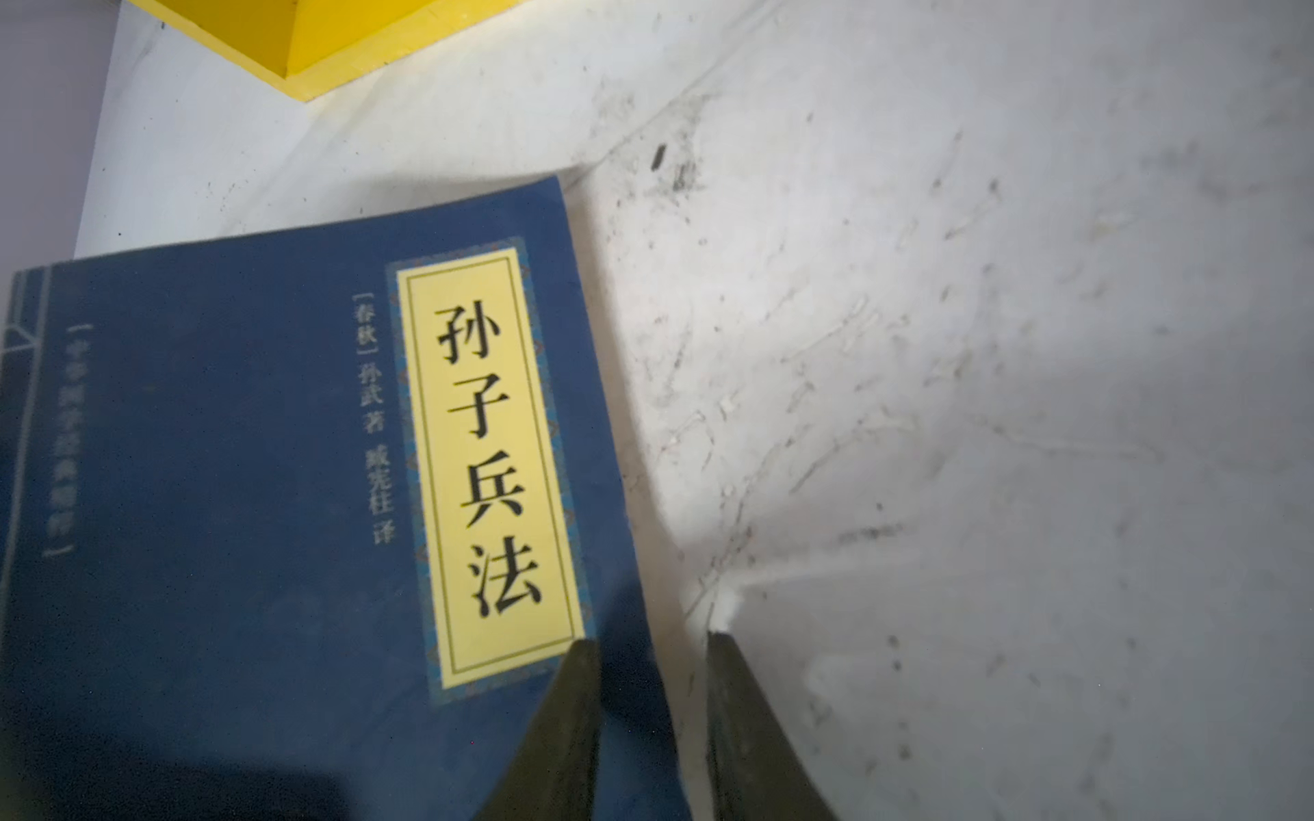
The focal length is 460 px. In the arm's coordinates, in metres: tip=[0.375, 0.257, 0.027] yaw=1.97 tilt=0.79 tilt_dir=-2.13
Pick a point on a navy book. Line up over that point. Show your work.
Navy book: at (321, 549)
Going straight down, the gripper lands at: (669, 643)
Gap right in the picture ≈ -0.064 m
Gap up in the picture ≈ 0.020 m
Picture right, in the arm's axes = (cos(yaw), sin(yaw)) = (cos(1.97), sin(1.97)) = (-0.389, 0.921)
Picture up, in the arm's axes = (-sin(yaw), cos(yaw)) = (-0.921, -0.389)
Move = gap right × picture right + gap up × picture up = -0.064 × (-0.389, 0.921) + 0.020 × (-0.921, -0.389) = (0.006, -0.067) m
New position = tip + move = (0.375, 0.257) + (0.006, -0.067) = (0.381, 0.190) m
Length of the move = √(0.006² + (-0.067)²) = 0.067 m
Already lined up (within 0.02 m)? 0.067 ≥ 0.02, so no
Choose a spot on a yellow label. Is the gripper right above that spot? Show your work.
Yellow label: at (508, 620)
Going straight down, the gripper lands at: (669, 643)
Gap right in the picture ≈ -0.028 m
Gap up in the picture ≈ 0.005 m
Picture right, in the arm's axes = (cos(yaw), sin(yaw)) = (cos(1.97), sin(1.97)) = (-0.389, 0.921)
Picture up, in the arm's axes = (-sin(yaw), cos(yaw)) = (-0.921, -0.389)
Move = gap right × picture right + gap up × picture up = -0.028 × (-0.389, 0.921) + 0.005 × (-0.921, -0.389) = (0.006, -0.028) m
New position = tip + move = (0.375, 0.257) + (0.006, -0.028) = (0.381, 0.229) m
Length of the move = √(0.006² + (-0.028)²) = 0.029 m
Lined up (within 0.02 m)? 0.029 ≥ 0.02, so no
